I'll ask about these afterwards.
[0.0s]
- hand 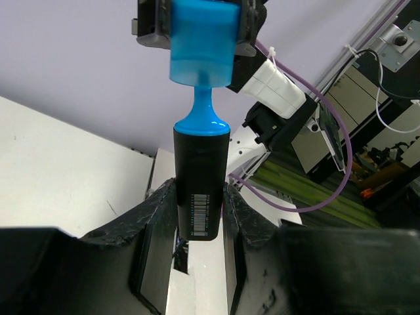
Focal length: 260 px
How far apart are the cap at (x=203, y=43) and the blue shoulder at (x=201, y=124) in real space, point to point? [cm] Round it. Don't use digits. four centimetres
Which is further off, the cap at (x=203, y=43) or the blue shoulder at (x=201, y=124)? the blue shoulder
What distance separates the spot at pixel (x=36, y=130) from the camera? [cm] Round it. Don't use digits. sixty-five centimetres
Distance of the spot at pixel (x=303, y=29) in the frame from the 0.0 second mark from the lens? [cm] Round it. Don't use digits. sixty-two centimetres
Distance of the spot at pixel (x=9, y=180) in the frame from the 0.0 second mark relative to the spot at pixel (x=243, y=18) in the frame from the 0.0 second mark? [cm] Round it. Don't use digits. sixty-one centimetres
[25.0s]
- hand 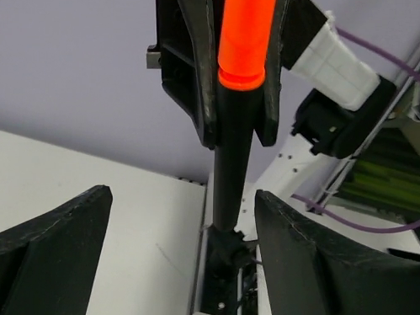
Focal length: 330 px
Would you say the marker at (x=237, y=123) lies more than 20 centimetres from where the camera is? no
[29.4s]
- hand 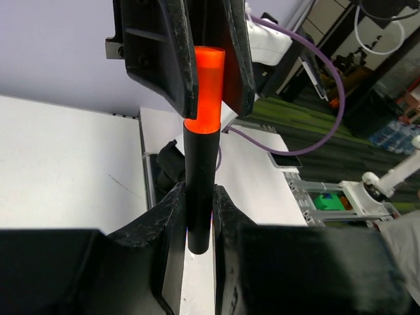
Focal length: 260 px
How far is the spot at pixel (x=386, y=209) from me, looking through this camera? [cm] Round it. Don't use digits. one hundred four centimetres
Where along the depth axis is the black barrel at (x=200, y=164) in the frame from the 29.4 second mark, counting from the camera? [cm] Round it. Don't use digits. twelve centimetres
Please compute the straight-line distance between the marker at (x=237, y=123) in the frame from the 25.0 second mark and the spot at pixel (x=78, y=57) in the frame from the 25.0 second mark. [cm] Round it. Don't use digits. seventy-one centimetres
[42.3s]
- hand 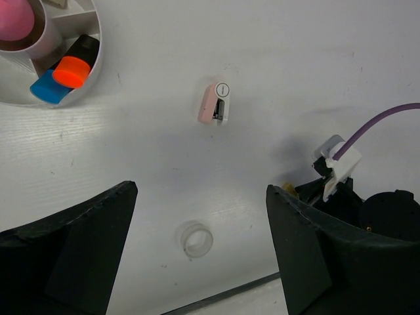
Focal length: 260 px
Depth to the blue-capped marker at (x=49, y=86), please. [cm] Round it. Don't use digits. twenty-three centimetres
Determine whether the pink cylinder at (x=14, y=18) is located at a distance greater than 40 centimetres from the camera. no
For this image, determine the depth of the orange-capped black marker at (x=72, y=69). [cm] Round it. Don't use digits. twenty-four centimetres
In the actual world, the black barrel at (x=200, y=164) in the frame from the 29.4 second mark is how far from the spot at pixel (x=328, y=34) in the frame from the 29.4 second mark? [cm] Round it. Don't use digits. three hundred fifty centimetres
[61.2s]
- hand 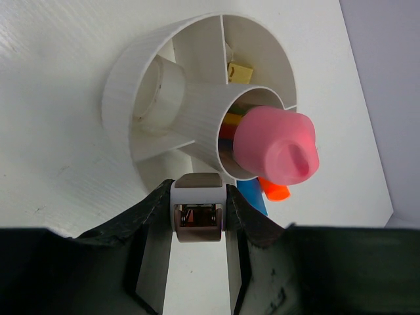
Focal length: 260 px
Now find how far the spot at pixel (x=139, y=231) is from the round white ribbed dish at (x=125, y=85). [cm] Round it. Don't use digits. ten centimetres
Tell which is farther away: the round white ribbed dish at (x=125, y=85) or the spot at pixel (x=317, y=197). the spot at pixel (x=317, y=197)
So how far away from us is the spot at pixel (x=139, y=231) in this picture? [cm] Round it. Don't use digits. eight centimetres
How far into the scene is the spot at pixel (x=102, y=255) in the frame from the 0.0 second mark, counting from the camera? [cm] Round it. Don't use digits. three centimetres
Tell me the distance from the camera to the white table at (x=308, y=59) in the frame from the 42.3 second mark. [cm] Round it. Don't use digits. forty-six centimetres
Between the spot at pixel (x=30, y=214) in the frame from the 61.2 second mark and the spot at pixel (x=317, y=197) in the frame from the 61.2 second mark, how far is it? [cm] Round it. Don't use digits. forty-four centimetres
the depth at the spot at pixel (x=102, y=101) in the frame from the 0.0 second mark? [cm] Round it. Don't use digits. seventy-three centimetres
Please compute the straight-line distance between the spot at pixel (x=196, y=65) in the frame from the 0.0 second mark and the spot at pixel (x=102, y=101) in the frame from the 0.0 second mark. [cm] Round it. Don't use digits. seventy-one centimetres
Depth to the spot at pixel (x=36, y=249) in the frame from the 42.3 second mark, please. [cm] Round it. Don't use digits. seven centimetres
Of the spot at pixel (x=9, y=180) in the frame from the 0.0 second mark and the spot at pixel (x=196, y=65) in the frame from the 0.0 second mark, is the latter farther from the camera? no
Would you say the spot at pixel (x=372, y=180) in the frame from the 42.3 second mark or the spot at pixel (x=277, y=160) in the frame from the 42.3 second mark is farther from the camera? the spot at pixel (x=372, y=180) in the frame from the 42.3 second mark
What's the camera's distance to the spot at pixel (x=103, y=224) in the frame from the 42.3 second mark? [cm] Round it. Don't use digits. eleven centimetres
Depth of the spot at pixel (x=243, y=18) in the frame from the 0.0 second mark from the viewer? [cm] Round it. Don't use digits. ten centimetres
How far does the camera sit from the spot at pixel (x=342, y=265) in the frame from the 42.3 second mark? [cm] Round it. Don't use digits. six centimetres
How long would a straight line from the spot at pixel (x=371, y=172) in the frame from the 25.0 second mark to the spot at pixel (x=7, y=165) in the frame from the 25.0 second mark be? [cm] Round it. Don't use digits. two hundred seventy-six centimetres
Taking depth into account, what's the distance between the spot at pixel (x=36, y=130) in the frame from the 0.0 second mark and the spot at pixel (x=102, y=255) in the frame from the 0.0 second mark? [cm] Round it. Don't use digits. seventy-six centimetres
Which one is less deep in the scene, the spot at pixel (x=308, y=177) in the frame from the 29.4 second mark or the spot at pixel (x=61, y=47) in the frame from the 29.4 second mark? the spot at pixel (x=61, y=47) in the frame from the 29.4 second mark
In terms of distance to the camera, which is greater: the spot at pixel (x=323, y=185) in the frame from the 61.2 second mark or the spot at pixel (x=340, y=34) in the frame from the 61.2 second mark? the spot at pixel (x=323, y=185) in the frame from the 61.2 second mark
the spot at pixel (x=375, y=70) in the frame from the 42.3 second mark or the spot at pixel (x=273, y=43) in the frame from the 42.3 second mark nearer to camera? the spot at pixel (x=273, y=43) in the frame from the 42.3 second mark
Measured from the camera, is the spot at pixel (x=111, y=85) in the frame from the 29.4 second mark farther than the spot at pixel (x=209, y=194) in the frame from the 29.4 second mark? yes
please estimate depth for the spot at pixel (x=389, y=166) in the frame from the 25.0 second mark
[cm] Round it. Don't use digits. three hundred centimetres
